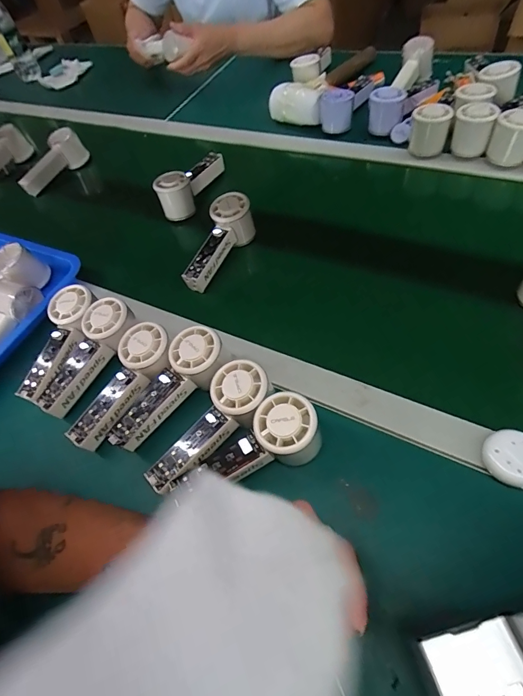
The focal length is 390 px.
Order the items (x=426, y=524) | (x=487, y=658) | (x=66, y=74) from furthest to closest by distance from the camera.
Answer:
(x=66, y=74) → (x=426, y=524) → (x=487, y=658)

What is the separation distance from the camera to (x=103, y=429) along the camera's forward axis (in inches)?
15.72

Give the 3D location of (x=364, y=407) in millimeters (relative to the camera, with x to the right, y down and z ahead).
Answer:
(107, 62, 399)

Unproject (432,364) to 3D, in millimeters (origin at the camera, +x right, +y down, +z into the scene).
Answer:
(236, 23, 532)

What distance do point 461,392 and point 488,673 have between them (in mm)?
339

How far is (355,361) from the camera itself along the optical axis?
565 millimetres

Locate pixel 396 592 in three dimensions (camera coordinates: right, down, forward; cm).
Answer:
(10.9, 19.8, 31.2)

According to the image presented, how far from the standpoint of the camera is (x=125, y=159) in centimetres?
83.3

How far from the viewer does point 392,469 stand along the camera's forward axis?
0.36m

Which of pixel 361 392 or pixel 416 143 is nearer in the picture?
pixel 361 392

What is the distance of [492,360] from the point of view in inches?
19.28

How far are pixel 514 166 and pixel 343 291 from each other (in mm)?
337

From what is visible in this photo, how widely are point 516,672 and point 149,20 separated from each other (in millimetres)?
1729

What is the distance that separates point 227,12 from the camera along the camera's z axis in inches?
44.17

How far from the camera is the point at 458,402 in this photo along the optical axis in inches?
19.98

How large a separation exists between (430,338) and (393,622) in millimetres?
349

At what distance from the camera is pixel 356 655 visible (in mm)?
304

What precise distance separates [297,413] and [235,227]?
0.32 metres

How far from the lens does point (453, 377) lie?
1.691 feet

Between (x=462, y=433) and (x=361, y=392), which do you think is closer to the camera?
(x=462, y=433)

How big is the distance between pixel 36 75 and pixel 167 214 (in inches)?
34.80

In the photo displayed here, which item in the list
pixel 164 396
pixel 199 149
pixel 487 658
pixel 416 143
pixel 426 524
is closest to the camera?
pixel 487 658

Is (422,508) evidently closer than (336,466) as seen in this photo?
Yes
